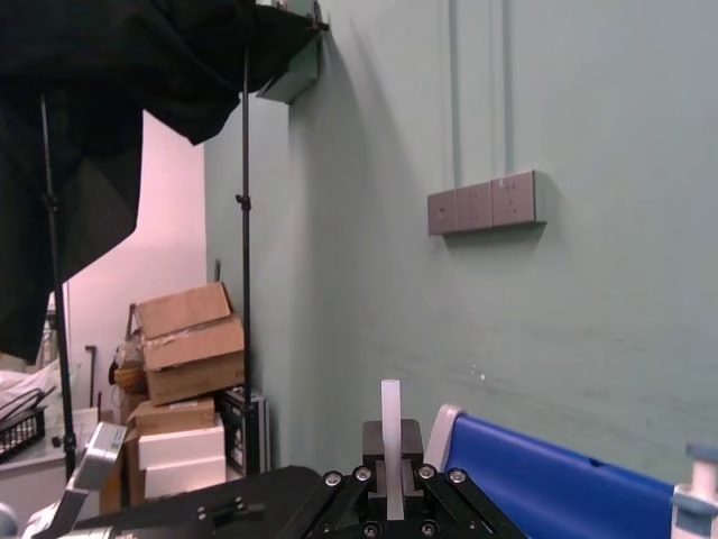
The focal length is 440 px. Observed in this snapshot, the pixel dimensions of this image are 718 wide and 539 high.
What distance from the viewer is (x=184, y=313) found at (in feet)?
5.99

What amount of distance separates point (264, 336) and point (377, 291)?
2.766ft

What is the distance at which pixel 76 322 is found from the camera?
2.35 m

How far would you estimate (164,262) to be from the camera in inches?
100.22

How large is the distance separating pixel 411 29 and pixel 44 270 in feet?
3.57

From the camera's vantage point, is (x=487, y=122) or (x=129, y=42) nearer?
(x=487, y=122)

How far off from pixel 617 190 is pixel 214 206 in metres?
2.19

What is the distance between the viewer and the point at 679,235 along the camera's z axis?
0.59 meters

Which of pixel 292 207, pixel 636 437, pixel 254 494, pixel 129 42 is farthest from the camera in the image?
pixel 292 207

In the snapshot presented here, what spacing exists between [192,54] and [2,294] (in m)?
0.73

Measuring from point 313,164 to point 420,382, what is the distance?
31.48 inches

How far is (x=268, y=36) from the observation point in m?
1.24

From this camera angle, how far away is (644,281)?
0.62 meters

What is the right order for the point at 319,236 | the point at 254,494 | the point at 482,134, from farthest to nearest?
the point at 319,236 → the point at 482,134 → the point at 254,494

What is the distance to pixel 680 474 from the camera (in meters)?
0.59

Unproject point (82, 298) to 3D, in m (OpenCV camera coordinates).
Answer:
(-1.511, 0.116, 2.356)

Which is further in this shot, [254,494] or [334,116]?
[334,116]

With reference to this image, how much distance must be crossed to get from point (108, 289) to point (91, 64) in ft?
5.53

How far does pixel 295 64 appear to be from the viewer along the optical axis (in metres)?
1.38

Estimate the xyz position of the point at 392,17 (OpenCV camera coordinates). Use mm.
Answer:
(70, -639, 1082)

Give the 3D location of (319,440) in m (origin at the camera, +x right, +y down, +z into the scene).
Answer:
(-0.147, 0.545, 1.463)

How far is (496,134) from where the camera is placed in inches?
32.76

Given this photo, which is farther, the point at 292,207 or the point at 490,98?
the point at 292,207
